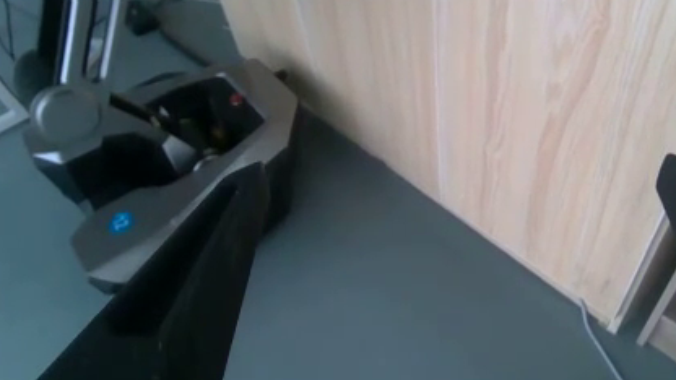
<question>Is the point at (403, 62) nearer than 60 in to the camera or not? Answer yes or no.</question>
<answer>yes</answer>
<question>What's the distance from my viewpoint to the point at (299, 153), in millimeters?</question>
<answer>1350 mm</answer>
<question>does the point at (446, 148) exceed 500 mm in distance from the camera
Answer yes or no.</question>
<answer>yes</answer>
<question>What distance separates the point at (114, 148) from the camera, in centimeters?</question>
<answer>107.9 cm</answer>
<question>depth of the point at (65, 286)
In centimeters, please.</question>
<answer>115.6 cm</answer>
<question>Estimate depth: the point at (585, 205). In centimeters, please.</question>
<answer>79.9 cm</answer>
